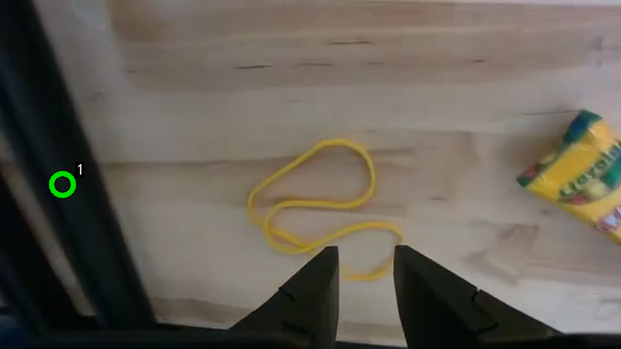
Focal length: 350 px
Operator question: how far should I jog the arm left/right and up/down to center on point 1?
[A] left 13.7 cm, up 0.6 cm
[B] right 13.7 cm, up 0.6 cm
[A]
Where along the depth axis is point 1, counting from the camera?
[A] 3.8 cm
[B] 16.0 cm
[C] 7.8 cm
[B]
